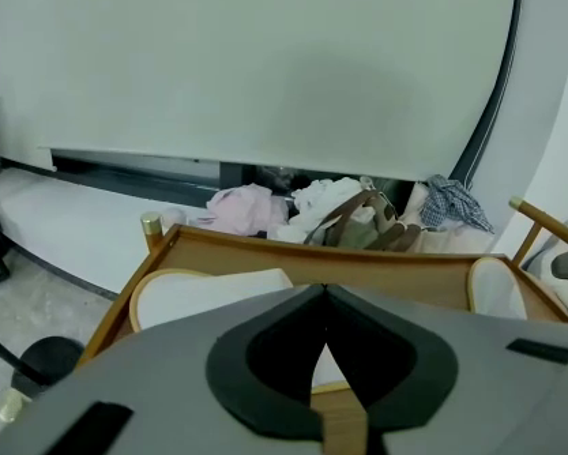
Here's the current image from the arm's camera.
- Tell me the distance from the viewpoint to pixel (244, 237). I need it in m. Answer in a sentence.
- Judging by eye, pixel (244, 237) is 0.289 m from the camera.
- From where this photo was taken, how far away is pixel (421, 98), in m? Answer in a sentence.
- The camera depth at pixel (421, 98) is 0.471 m.
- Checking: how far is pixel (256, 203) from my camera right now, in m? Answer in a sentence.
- Pixel (256, 203) sits 0.649 m from the camera.
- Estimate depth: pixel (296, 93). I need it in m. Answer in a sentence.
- Pixel (296, 93) sits 0.487 m from the camera.
